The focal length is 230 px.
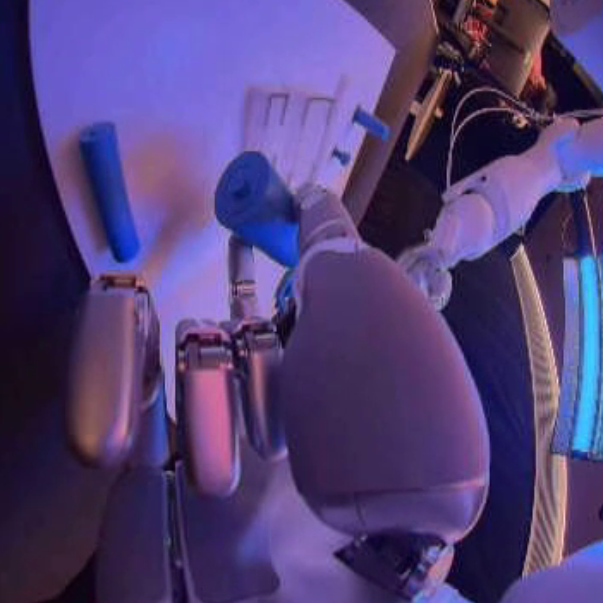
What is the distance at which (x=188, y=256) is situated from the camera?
145 millimetres

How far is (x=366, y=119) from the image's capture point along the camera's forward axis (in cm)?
22.5

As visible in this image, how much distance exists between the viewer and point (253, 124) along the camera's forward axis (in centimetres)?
12.5

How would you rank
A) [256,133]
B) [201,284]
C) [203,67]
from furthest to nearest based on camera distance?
1. [201,284]
2. [256,133]
3. [203,67]

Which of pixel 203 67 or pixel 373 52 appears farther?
pixel 373 52

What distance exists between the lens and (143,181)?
8.9 cm

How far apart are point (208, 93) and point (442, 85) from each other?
69.99 inches

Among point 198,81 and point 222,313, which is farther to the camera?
point 222,313

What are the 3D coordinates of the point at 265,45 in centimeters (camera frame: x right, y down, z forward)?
(-1.9, -11.6, 9.8)

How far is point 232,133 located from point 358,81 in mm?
176

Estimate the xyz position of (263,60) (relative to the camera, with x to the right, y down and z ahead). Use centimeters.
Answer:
(-2.1, -11.2, 10.4)

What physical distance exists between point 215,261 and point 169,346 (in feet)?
0.232

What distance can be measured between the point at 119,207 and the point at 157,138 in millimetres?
34

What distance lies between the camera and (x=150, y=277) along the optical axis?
123mm

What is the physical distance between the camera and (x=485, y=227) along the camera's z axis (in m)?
0.307

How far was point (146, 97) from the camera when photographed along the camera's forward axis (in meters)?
0.067

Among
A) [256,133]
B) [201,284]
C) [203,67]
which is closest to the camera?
[203,67]

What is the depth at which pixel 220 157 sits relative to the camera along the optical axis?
0.404ft

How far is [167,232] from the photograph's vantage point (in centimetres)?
11.9

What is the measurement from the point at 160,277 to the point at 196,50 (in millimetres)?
107

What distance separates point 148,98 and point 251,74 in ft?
0.204

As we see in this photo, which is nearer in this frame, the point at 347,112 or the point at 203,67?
the point at 203,67

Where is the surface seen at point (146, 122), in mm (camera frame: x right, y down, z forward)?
(-66, -62, 74)
